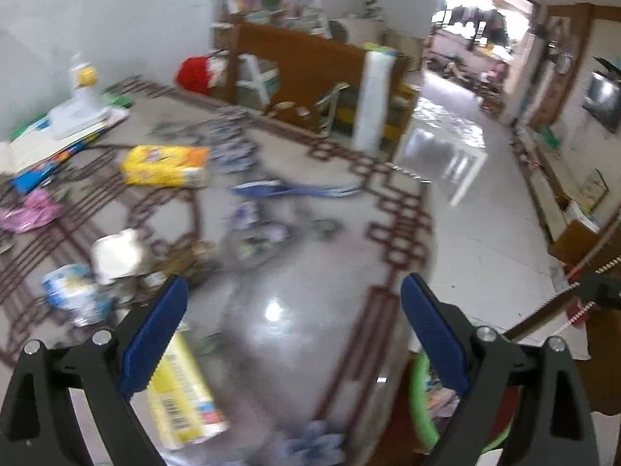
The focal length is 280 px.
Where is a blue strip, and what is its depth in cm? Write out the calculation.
Pixel: (293, 189)
Opposite edges: (231, 189), (365, 189)
Size in pixels = 365 - 231 = 134 px
Real size ~ 21.7 cm
Distance = focal length * real size / size in pixels = 280 * 21.7 / 134 = 45.3 cm
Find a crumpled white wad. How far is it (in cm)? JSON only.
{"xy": [118, 255], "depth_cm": 21.8}
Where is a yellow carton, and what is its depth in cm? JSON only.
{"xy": [182, 389], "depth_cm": 18.7}
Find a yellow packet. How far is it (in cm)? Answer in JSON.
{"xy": [166, 166], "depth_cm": 38.6}
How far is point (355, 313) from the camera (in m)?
0.299
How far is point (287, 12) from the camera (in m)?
1.231
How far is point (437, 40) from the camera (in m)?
4.443
